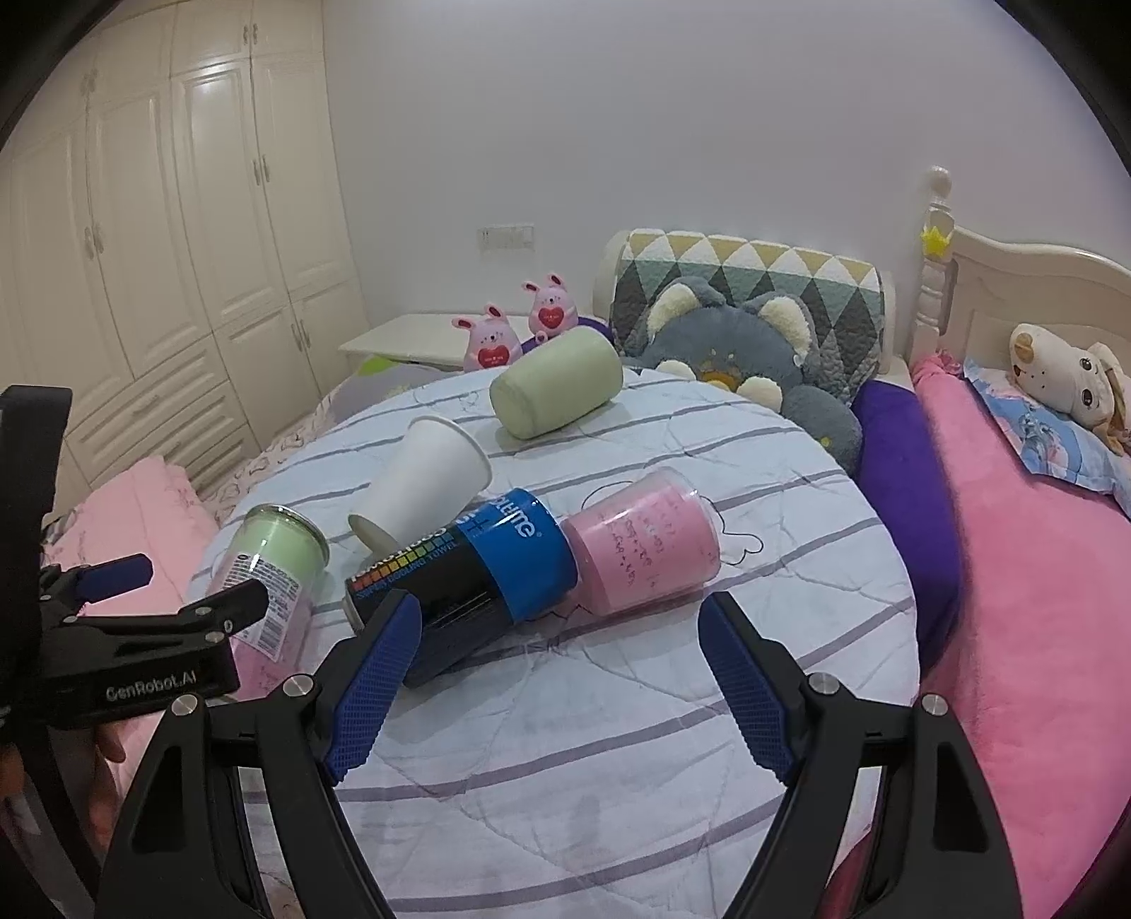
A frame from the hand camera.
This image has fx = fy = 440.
Is the breadth of the pink cup located at 645,543 smaller than 1 inch?
=> no
Estimate, in the real 3D scene, the distance from the black-and-blue can located at 500,566 to the pink cup located at 645,543. Report lengths in inches.
=> 2.7
Give an estimate of the distance between the striped blue-white cloth located at 579,770 and the white paper cup located at 433,473. Report lengths in inches.
=> 7.6
ok so the black-and-blue can and the white paper cup located at 433,473, which one is further away from the camera in this shot
=> white paper cup
